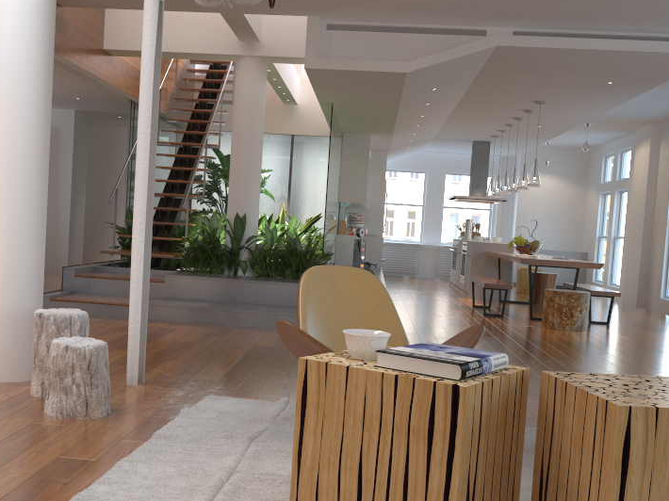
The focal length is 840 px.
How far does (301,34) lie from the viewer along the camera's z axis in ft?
27.4

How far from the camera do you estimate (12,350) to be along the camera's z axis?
429 cm

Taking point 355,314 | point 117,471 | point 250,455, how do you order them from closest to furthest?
point 117,471 < point 250,455 < point 355,314

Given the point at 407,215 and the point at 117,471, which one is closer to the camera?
the point at 117,471

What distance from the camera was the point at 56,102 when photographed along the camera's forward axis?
36.2ft

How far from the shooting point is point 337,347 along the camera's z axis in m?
3.81

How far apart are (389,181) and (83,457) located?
47.6 feet

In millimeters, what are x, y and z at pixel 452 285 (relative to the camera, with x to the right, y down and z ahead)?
(2067, 623, 14773)

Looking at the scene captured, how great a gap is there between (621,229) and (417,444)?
42.6 feet

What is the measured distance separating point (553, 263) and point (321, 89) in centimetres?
320

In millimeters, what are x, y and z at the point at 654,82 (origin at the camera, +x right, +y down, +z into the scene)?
(3124, -1643, 8415)

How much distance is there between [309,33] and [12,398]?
14.4ft

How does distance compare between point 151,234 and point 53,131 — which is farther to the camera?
point 53,131

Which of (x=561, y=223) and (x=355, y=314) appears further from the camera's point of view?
(x=561, y=223)

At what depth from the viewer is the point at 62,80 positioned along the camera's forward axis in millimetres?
9149

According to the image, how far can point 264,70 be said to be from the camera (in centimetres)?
847

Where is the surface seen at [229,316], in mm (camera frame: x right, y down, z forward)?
(-915, 578, 7224)

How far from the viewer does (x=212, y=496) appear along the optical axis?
2.70 metres

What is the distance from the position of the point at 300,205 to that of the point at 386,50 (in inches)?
222

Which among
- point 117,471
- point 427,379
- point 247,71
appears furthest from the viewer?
point 247,71

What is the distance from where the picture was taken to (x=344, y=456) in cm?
245

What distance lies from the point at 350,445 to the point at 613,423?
734 millimetres

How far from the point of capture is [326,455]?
2.48m
